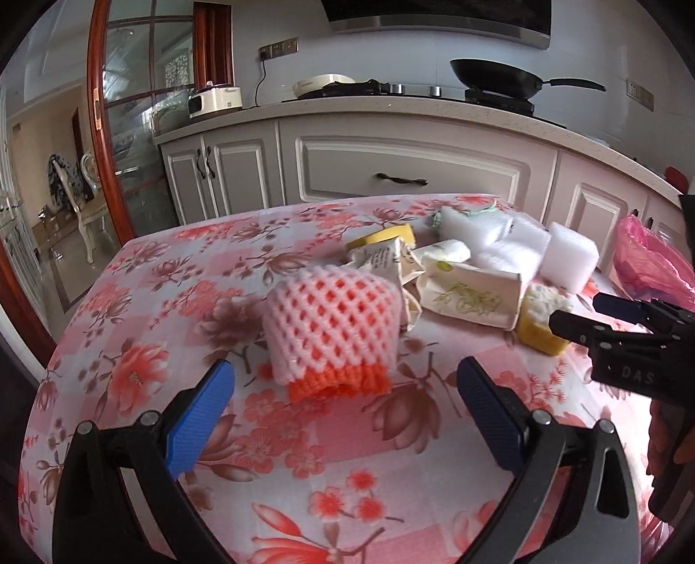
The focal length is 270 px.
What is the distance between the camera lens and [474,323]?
0.732 feet

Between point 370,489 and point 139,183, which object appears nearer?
point 370,489

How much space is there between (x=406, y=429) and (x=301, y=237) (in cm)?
27.7

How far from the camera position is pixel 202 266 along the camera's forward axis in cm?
30.9

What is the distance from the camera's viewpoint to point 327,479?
0.126 meters

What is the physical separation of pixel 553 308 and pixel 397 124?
52.8 cm

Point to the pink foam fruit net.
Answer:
[334, 326]

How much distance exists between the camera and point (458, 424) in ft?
0.491

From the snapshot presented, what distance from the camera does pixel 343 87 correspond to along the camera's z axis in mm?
700

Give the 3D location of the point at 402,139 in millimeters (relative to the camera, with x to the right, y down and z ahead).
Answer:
(129, -333, 563)

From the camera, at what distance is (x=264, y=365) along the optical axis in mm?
193

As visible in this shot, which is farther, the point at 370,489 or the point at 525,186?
the point at 525,186

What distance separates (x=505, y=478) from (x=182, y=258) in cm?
42.4

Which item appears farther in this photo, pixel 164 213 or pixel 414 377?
pixel 164 213

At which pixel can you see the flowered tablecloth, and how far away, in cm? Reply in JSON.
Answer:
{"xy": [140, 278], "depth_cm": 29.6}

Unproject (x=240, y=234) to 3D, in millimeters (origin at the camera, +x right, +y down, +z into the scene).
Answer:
(-158, -70, 375)

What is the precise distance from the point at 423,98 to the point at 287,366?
1.893 feet

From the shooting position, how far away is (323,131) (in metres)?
0.631

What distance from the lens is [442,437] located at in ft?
0.471
